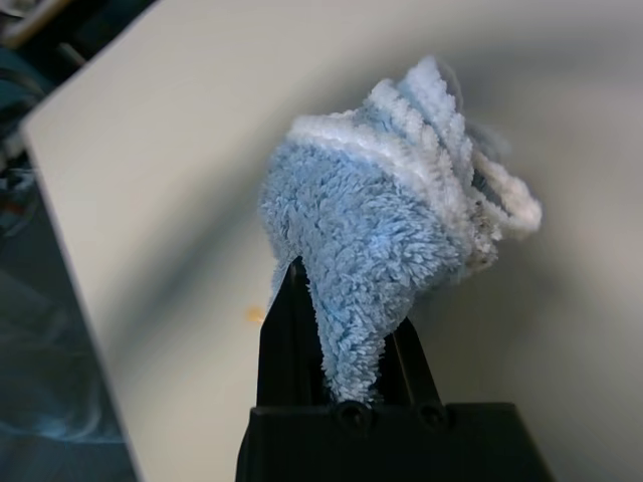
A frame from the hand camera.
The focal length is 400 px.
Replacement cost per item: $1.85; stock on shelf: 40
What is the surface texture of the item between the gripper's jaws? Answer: Fluffy and tufted
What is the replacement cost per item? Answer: $1.85
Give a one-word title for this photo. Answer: Gripped
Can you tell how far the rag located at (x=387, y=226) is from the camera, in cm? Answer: 9.4cm
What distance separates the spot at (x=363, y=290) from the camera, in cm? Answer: 9.1cm
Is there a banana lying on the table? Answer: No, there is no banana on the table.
